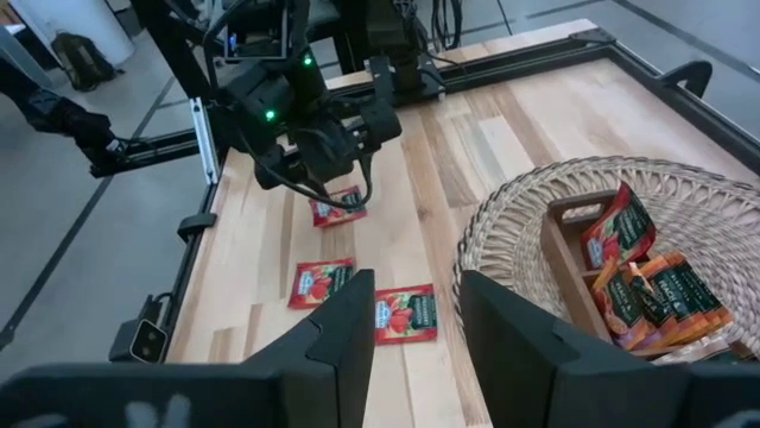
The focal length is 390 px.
Should the robot shift its gripper right or left to make more space between the gripper and the brown wooden tray at pixel (563,227)? -> Left
For the red strawberry tea sachet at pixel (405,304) to end up at the brown wooden tray at pixel (563,227), does it shift right or left? -> Right
Which way in the image, up or down, should the robot move the red strawberry tea sachet to put it at the brown wooden tray at pixel (563,227)? -> Up
